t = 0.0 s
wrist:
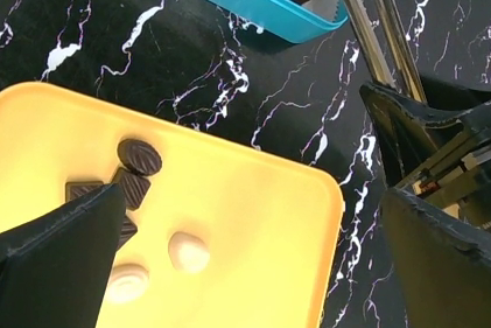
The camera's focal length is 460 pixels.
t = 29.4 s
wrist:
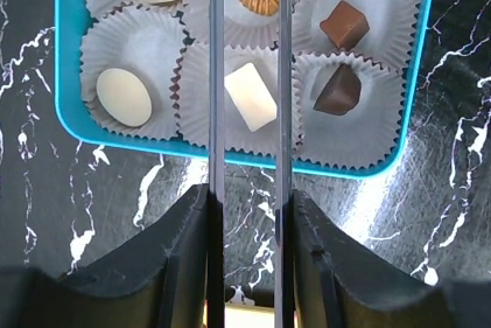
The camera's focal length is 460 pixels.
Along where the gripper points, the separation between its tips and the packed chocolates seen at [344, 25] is 5 inches.
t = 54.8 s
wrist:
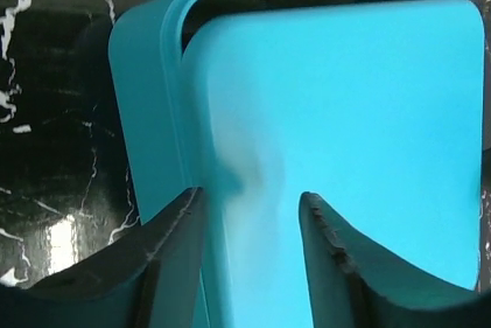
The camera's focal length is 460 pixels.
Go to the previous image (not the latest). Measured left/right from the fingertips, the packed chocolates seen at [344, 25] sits 2 inches to the right.
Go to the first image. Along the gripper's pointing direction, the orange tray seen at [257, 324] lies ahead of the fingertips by 2 inches.
